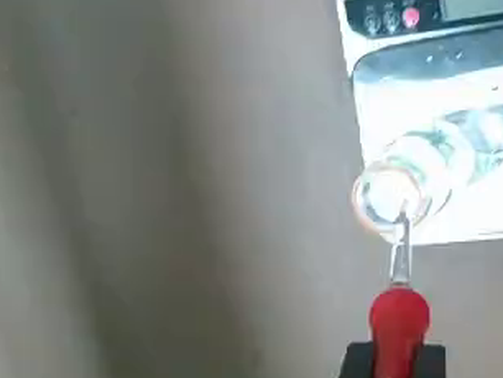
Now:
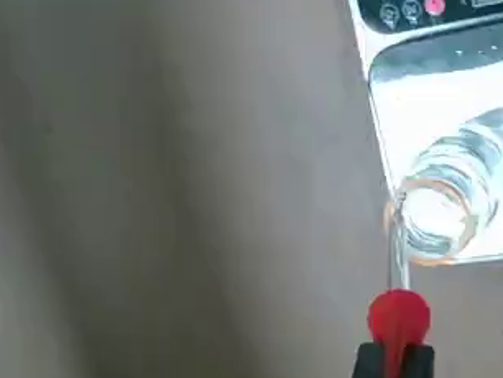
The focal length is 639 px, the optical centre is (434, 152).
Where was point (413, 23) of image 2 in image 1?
[392, 32]
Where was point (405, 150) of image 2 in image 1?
[376, 142]
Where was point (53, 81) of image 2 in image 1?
[79, 70]
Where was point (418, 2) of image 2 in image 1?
[397, 14]
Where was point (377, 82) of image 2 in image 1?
[359, 83]
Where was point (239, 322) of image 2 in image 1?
[233, 291]
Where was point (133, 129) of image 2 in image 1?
[148, 115]
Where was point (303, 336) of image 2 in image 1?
[289, 304]
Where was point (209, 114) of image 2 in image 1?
[215, 104]
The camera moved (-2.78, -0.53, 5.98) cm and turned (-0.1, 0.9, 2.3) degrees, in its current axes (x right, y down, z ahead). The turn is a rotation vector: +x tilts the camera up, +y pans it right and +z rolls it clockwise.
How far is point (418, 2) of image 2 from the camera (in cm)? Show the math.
Same point in image 1: (397, 14)
Lens distortion: small
With the camera's turn undone = (397, 14) rotated by (0.1, -0.9, -2.3) degrees = (381, 14)
Disparity in x = 381 − 418 = -37 px
Pixels from centre = 381 − 434 = -53 px
Depth = (focal length × move right − pixels from centre × move ahead) / disparity = (639 × (-2.78) − (-53) × 5.98) / (-37) = (-1776.42 − (-316.94)) / (-37) = -1459.48 / (-37) = 39.4 cm
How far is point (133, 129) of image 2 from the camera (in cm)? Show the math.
Same point in image 1: (148, 115)
Lens distortion: small
With the camera's turn undone = (148, 115) rotated by (0.1, -0.9, -2.3) degrees = (135, 125)
Disparity in y = 125 − 129 = -4 px, too small to triangulate
Depth ≈ 47.8 cm
